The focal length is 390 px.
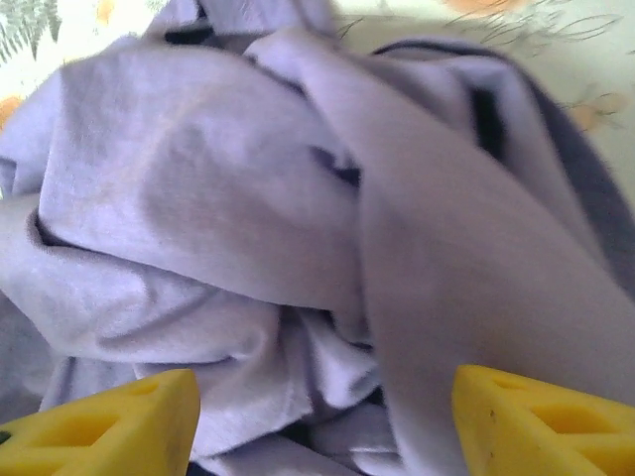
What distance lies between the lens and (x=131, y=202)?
4.86 inches

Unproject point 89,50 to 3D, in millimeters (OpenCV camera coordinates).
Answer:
(-140, -114, 232)

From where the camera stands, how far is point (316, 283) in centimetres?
12.1

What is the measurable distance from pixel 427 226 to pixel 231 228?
0.060m

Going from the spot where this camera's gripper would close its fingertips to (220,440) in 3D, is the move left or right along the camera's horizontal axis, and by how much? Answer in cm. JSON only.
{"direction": "left", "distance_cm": 3.2}

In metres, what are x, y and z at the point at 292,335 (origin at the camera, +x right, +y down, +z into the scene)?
(-0.009, 0.032, 0.127)

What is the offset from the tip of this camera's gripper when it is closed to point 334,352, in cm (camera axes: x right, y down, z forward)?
(0.3, 0.1, 2.9)

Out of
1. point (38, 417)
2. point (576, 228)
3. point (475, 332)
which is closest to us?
point (38, 417)

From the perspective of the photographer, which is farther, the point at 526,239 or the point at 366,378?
the point at 366,378

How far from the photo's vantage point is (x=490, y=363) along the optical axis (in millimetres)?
96

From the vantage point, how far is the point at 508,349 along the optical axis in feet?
0.312

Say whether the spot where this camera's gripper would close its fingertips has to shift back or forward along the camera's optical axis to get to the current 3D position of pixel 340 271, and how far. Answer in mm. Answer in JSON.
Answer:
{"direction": "forward", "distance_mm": 30}

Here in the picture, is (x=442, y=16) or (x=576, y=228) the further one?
(x=442, y=16)

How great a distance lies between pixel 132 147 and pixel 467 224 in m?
0.113

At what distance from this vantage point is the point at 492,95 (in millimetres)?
131

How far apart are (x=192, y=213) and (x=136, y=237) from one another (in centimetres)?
2.0

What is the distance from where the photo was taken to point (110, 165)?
134mm

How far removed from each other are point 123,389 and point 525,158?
0.427 feet

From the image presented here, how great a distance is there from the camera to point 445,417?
0.099 meters

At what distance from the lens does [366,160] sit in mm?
109

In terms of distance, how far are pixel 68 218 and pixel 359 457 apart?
0.415 ft

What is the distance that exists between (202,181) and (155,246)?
1.01 inches

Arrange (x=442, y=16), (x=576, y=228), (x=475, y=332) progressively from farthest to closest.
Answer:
1. (x=442, y=16)
2. (x=576, y=228)
3. (x=475, y=332)

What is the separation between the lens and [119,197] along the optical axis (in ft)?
0.412

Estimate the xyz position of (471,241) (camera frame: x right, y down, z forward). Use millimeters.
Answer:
(39, 1, 99)

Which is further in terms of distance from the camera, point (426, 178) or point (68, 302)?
point (68, 302)

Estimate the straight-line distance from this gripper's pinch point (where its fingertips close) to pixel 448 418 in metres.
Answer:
0.034
